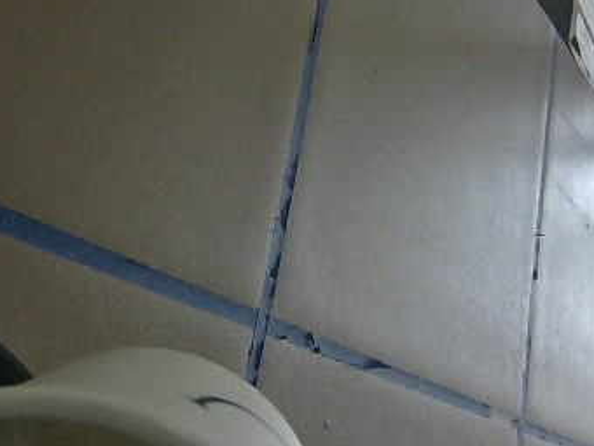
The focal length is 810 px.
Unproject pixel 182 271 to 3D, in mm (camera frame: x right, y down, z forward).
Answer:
(-54, 23, 384)

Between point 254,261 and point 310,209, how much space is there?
0.191ft

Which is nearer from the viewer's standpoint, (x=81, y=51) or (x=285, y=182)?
(x=81, y=51)

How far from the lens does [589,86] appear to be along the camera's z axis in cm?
90.9

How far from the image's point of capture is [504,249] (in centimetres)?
70.5

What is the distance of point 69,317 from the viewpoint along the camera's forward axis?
1.083 ft

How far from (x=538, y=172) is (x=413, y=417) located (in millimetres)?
310

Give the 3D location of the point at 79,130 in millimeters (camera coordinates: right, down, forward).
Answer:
(-90, -38, 332)

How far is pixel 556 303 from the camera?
81.1cm

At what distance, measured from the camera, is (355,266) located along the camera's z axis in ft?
1.67

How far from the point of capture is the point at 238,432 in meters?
0.14

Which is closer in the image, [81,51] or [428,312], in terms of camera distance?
[81,51]

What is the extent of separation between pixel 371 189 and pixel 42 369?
26.3cm

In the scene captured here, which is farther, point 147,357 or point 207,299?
point 207,299

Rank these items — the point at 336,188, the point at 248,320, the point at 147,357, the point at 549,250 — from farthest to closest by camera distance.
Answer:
the point at 549,250 → the point at 336,188 → the point at 248,320 → the point at 147,357

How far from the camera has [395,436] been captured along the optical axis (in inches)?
21.70

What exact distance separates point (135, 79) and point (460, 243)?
350 mm

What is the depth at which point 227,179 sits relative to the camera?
41.0 cm

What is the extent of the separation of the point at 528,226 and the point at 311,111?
13.95 inches

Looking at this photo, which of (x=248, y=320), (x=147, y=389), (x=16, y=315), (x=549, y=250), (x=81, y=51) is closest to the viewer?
(x=147, y=389)

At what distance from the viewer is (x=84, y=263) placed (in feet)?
1.10

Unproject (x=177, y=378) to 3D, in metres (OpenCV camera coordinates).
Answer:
(-0.021, 0.028, 0.147)

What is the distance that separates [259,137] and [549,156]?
1.492 feet
